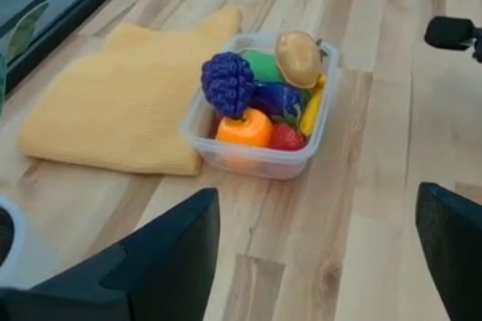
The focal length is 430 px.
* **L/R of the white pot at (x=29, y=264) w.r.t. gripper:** Left
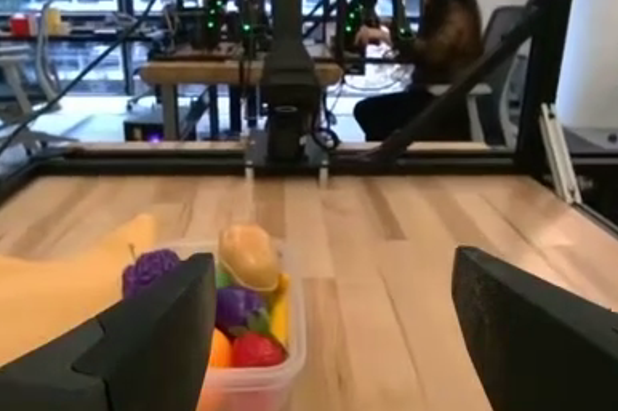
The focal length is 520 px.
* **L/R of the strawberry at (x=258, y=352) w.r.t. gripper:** Left
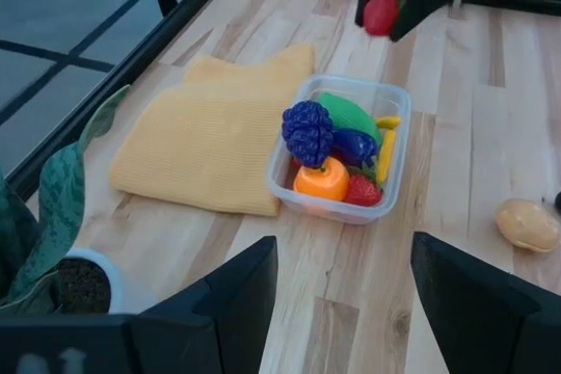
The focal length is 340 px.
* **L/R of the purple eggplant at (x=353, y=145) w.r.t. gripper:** Right
